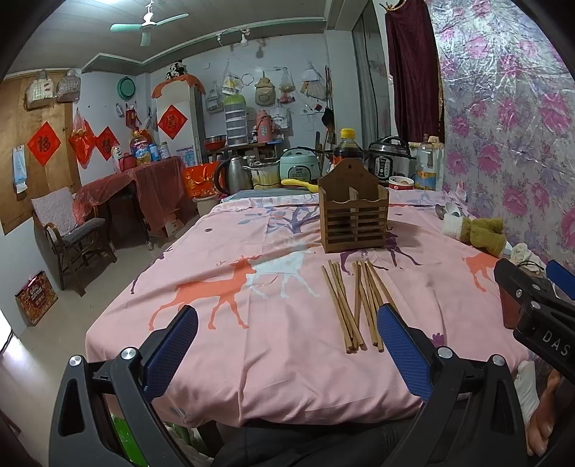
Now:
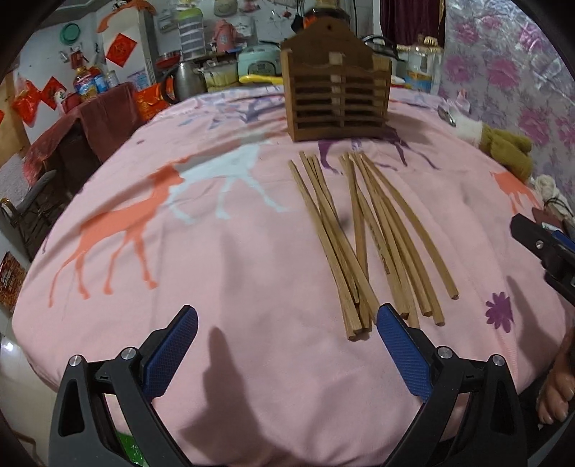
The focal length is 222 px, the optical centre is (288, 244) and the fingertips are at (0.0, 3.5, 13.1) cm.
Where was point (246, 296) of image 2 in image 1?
[298, 334]
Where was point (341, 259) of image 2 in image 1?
[346, 319]
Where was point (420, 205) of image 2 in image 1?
[397, 292]
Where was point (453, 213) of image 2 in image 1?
[417, 294]
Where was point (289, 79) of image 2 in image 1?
[324, 211]
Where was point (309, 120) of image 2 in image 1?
[335, 238]
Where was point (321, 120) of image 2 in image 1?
[343, 238]
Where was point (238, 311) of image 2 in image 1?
[295, 339]
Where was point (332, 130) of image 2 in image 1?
[350, 243]
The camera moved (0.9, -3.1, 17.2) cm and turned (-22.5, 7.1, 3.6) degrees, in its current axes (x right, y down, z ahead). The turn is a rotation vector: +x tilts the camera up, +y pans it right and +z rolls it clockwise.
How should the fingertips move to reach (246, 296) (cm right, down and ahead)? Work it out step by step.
Match in image 1: (298, 334)
Lens distortion: too large to triangulate
Depth by eye ≈ 14.3 cm
Right of the camera ≈ -2.8 cm
Down from the camera ≈ 3.5 cm
Offset = (right, down, depth) - fingertips = (-2.8, 3.5, 14.3) - (0.0, 3.5, 13.1) = (-2.8, 0.0, 1.2) cm
Between the fingers? maybe
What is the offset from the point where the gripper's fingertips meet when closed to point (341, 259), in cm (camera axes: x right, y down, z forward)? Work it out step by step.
Match in image 1: (346, 319)
Lens distortion: too large to triangulate
Depth by eye ≈ 16.0 cm
Right of the camera = (x - centre x) × depth / focal length = (341 - 288) × 16.0 / 222 = 3.8 cm
Down from the camera = (y - centre y) × depth / focal length = (259 - 244) × 16.0 / 222 = 1.1 cm
Offset = (right, down, depth) - fingertips = (3.8, 1.1, 16.0) - (0.0, 3.5, 13.1) = (3.8, -2.4, 2.9) cm
Between the fingers? no
